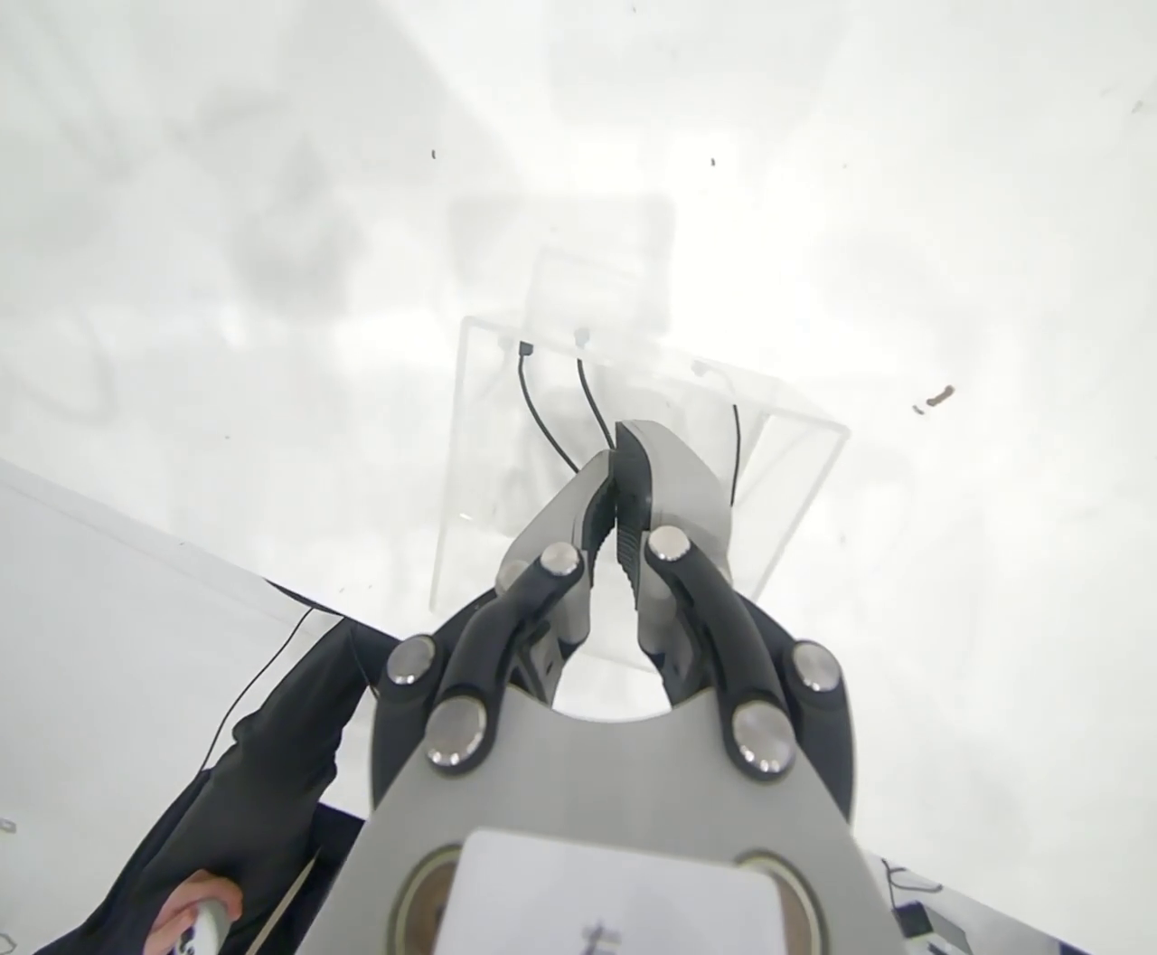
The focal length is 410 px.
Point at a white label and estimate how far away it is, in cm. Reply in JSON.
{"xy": [524, 893], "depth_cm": 4.5}
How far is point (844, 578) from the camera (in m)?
0.158
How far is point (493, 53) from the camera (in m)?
0.106
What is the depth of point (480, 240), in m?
0.123
